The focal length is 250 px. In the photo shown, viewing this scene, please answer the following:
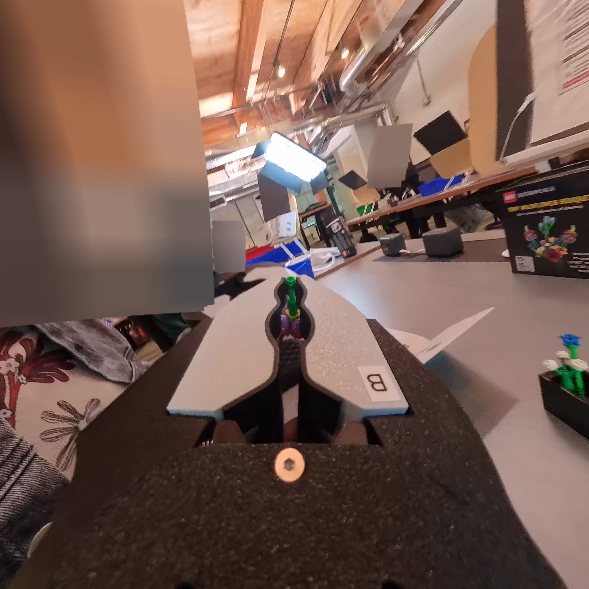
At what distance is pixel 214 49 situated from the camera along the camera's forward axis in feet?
10.706

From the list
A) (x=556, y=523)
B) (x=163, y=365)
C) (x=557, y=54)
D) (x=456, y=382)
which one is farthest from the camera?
(x=557, y=54)

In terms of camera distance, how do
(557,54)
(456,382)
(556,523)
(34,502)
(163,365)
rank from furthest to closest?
(557,54), (456,382), (34,502), (556,523), (163,365)

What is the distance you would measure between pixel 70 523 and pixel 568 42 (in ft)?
2.075

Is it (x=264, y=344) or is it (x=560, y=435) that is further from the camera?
(x=560, y=435)

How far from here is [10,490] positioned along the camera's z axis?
156 millimetres

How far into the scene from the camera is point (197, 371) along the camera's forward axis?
74 mm

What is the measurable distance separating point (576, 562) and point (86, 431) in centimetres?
29.4

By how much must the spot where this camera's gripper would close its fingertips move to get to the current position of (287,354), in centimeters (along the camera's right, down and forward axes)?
(-0.9, 10.4, 24.8)

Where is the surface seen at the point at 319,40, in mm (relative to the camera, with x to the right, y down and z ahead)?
(368, -3737, 3638)

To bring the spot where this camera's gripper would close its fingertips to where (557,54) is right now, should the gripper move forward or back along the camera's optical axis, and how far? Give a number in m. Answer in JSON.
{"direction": "forward", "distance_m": 0.202}

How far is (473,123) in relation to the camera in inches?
18.59

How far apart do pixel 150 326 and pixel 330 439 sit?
102.6cm

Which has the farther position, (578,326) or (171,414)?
(578,326)

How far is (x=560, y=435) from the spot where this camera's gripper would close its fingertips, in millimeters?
214

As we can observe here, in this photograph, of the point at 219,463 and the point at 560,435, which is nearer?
the point at 219,463

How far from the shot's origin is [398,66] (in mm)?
4539

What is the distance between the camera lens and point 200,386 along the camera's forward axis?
0.228 ft

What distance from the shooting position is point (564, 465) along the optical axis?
0.509ft

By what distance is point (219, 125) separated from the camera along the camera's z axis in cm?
480.3

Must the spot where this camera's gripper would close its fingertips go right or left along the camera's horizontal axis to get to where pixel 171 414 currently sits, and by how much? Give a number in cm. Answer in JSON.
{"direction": "left", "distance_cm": 3.0}

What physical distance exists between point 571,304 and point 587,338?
0.226ft

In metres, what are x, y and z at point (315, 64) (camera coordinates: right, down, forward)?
(0.329, -3.664, 3.932)

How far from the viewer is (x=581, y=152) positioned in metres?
1.229

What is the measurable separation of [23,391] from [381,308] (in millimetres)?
468

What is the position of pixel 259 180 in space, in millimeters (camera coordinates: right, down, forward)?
(-224, -720, 1562)

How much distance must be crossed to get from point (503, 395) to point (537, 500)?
8.4 centimetres
